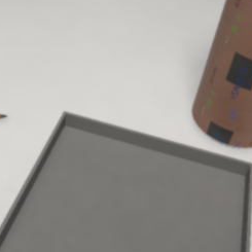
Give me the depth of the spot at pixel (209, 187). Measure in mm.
It's 318 mm away.

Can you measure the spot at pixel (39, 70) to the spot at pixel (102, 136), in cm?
Best guess: 9.3 cm.

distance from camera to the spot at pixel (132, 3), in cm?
About 50.2 cm from the camera.

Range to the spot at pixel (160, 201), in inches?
Maybe 11.9 in.

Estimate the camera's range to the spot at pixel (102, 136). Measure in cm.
Looks like 34.0 cm.

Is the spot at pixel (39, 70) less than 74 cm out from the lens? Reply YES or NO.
YES

